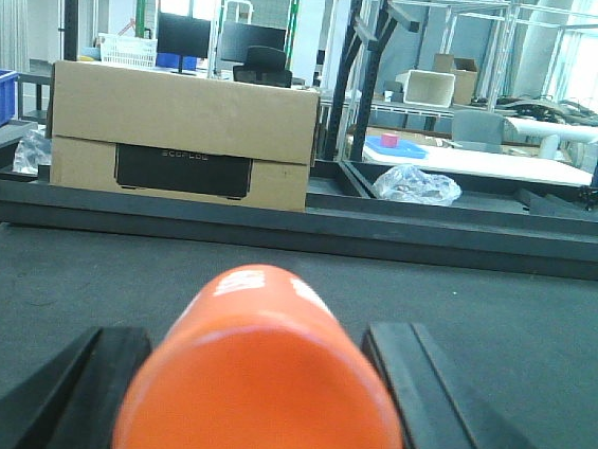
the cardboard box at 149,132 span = 0.449 meters
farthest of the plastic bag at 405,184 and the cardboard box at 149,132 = the plastic bag
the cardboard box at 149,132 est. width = 0.213 meters
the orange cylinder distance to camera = 0.084 meters
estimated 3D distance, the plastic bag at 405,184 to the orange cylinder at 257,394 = 1.623 meters
